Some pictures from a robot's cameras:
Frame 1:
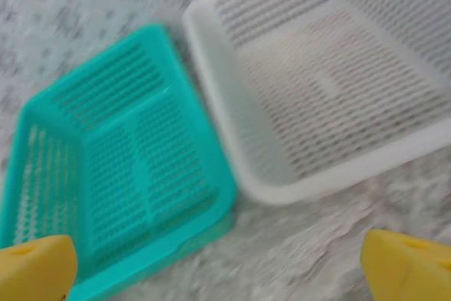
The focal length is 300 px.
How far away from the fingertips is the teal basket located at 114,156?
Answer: 41.0 centimeters
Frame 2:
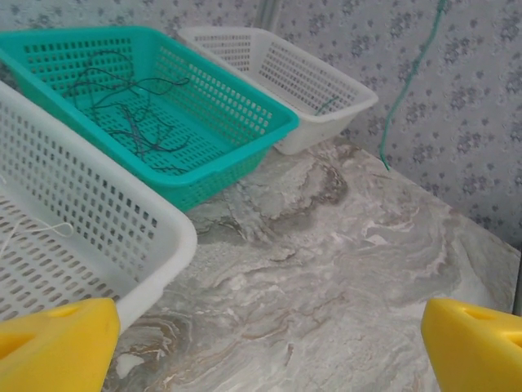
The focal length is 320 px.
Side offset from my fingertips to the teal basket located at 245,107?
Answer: left: 3.6 centimeters
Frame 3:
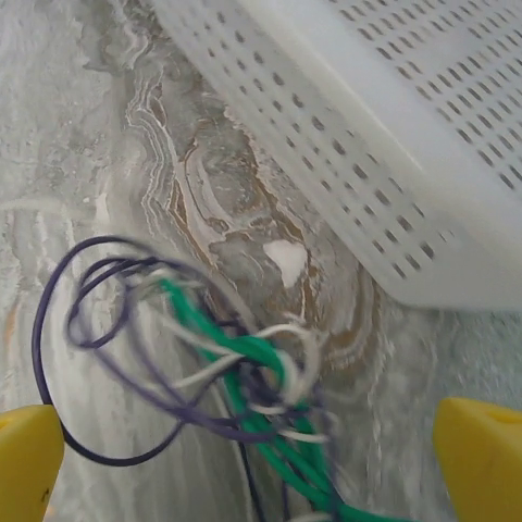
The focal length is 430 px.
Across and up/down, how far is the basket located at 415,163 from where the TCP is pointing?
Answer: right: 3.4 centimeters, then up: 5.3 centimeters
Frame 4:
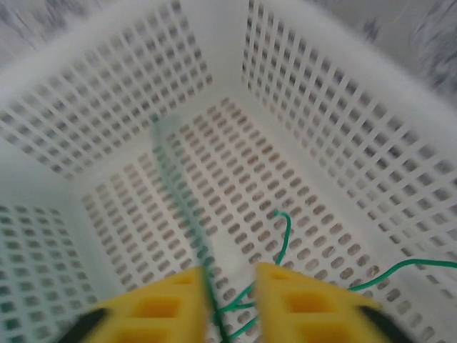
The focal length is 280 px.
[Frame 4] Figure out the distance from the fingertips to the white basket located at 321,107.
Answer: 13.8 centimeters
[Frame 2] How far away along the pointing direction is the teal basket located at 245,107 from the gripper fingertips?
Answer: 44.3 centimeters
